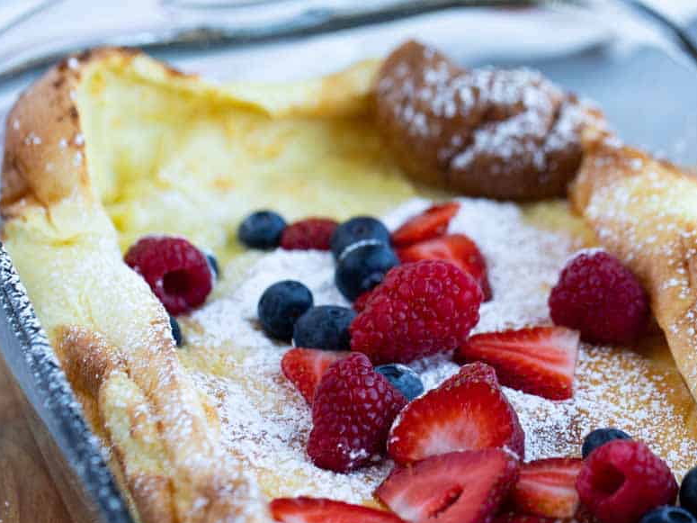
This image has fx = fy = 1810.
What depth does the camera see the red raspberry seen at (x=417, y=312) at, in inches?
16.2 inches

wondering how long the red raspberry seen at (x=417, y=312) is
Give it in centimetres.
3.2 centimetres

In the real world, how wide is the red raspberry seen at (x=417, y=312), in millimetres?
21 millimetres

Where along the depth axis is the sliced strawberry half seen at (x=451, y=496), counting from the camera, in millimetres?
370 millimetres

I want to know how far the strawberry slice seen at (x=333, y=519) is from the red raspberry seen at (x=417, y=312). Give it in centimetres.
6.5 centimetres

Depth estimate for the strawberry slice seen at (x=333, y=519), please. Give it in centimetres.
36.5 centimetres

